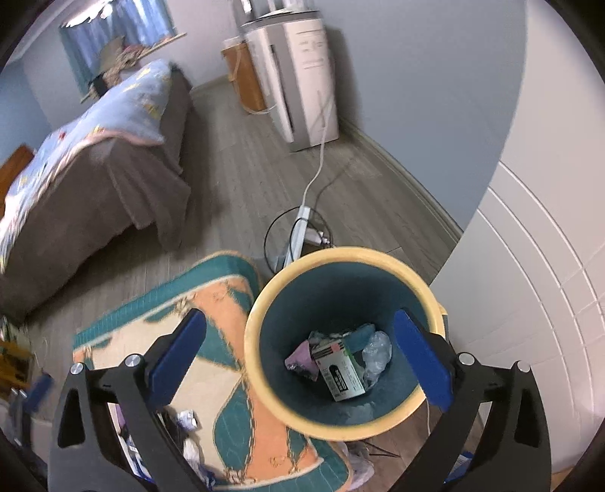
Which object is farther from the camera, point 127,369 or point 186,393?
point 186,393

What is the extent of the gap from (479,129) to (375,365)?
536 millimetres

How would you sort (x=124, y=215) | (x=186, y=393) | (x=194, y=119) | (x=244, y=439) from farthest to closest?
(x=194, y=119) > (x=124, y=215) > (x=186, y=393) > (x=244, y=439)

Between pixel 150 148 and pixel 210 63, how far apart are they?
2483 millimetres

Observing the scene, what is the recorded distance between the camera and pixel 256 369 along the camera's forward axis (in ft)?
0.850

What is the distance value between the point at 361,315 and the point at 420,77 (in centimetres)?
58.9

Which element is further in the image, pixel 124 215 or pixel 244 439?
pixel 124 215

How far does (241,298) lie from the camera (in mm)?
359

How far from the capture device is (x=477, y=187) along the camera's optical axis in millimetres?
408

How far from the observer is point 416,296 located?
286 millimetres

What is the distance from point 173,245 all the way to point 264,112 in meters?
1.046

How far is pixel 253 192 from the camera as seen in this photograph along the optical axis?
857 millimetres

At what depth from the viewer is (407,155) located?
0.633m

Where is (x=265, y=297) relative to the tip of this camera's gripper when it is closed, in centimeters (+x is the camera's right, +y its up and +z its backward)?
(-4.8, -3.2, -18.6)

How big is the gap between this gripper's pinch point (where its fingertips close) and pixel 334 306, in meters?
0.306

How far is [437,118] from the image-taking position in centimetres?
43.2

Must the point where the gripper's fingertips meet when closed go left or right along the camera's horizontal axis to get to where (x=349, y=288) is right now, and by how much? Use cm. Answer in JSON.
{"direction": "right", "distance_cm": 8.3}

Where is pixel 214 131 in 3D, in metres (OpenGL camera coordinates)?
(-0.554, 0.759, -1.302)

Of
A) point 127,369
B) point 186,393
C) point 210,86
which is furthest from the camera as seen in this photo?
point 210,86

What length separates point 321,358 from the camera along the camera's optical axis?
0.430 meters

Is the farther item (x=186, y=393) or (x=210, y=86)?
(x=210, y=86)

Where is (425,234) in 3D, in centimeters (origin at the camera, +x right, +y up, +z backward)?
(37.8, 4.0, -62.2)

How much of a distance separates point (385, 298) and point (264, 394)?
243 millimetres

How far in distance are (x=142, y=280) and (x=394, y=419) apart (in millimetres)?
873

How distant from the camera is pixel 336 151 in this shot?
915mm

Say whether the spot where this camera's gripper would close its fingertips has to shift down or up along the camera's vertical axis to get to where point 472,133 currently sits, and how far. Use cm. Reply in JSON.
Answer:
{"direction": "up", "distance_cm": 28.4}

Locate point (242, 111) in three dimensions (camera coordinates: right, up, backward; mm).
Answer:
(-405, 974, -1413)
